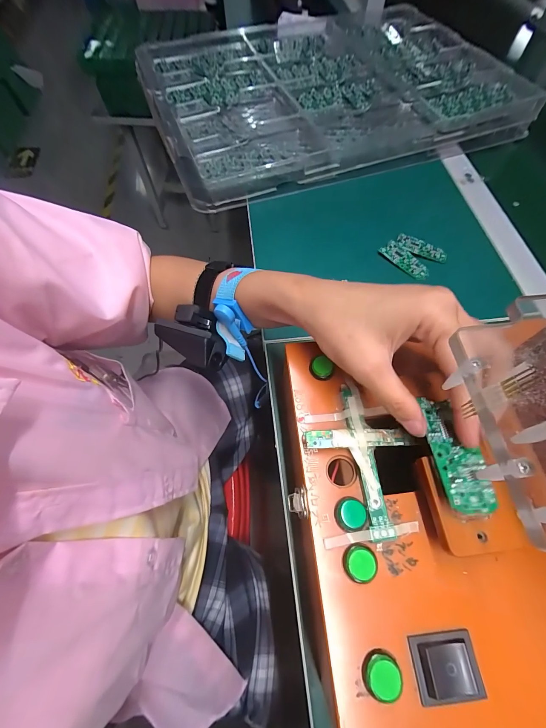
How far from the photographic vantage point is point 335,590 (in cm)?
15.2

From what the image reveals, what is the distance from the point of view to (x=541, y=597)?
0.15 meters

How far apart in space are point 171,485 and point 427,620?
8.08 inches

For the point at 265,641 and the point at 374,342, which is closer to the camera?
the point at 374,342

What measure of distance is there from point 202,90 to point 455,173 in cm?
41.6

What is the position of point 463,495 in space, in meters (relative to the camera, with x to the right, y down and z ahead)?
(0.096, 0.067, 0.145)

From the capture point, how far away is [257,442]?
80.8cm

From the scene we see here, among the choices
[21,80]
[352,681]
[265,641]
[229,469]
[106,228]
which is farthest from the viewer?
[21,80]

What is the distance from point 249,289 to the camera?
0.21 metres

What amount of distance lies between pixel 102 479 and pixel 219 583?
0.26 m

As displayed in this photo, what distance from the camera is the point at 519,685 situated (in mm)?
133

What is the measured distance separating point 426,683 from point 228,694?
1.069 feet

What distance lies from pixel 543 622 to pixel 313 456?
141mm

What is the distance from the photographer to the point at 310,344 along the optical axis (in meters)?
0.22

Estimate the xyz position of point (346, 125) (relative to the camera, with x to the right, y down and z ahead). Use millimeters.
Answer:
(111, -357, 456)

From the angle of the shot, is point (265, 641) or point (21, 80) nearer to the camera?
point (265, 641)

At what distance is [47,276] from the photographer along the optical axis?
0.20 meters

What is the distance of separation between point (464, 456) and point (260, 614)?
38.7 centimetres

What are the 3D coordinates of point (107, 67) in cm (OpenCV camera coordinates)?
(-50.8, -91.1, 96.2)

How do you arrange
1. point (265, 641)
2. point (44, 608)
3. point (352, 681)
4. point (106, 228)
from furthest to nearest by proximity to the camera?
point (265, 641), point (106, 228), point (44, 608), point (352, 681)

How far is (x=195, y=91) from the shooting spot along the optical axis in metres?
0.49

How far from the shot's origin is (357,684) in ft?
0.44

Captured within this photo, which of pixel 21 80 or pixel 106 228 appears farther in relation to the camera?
pixel 21 80
